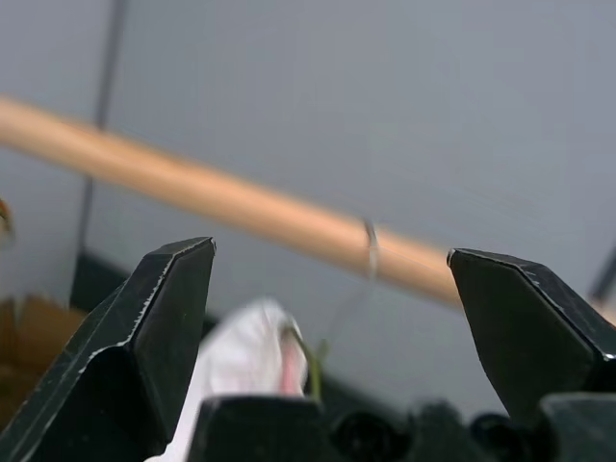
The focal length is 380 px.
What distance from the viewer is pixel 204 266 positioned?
0.319 feet

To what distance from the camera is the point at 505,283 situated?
3.20 inches

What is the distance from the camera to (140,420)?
0.214ft

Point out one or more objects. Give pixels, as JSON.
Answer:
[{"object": "wooden rail", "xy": [241, 207]}, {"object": "thin wire hanger", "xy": [313, 371]}]

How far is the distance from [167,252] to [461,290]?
7.5 cm

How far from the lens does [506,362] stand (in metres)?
0.08

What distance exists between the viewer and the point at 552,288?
7.2 cm

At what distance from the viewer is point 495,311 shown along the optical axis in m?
0.09

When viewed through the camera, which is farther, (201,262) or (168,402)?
(201,262)

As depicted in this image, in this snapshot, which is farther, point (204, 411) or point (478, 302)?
point (478, 302)

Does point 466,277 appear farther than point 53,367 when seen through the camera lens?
Yes

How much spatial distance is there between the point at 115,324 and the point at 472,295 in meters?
0.08

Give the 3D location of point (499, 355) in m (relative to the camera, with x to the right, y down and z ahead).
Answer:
(0.042, 0.027, 0.081)

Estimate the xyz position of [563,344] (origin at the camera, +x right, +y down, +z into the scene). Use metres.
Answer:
(0.045, 0.020, 0.065)

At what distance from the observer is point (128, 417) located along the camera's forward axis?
0.208 feet

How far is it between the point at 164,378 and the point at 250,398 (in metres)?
0.02

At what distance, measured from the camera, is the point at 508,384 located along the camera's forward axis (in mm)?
77
